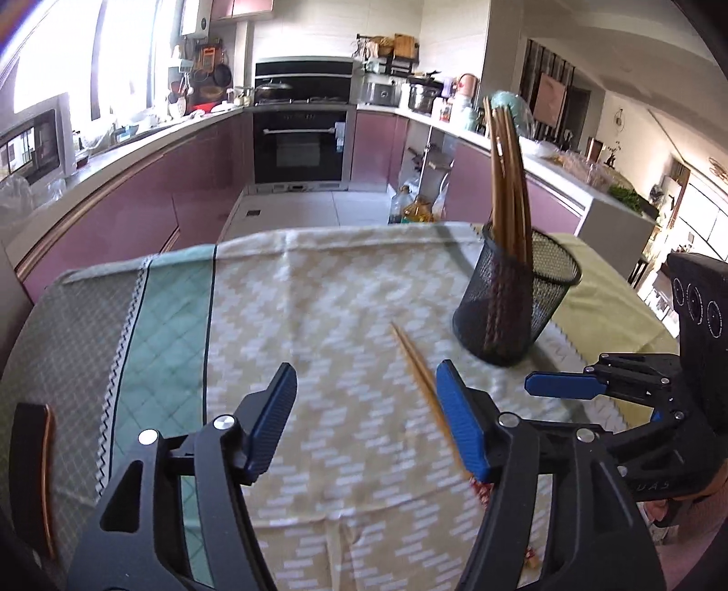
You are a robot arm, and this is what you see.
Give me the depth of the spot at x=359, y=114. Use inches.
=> 73.9 inches
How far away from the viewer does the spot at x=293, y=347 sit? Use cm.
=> 20.9 centimeters
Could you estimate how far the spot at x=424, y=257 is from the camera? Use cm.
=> 31.8 centimeters
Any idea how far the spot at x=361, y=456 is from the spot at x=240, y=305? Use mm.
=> 163 millimeters
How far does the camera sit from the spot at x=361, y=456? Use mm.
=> 153 millimeters
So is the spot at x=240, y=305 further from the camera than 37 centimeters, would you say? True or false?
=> false
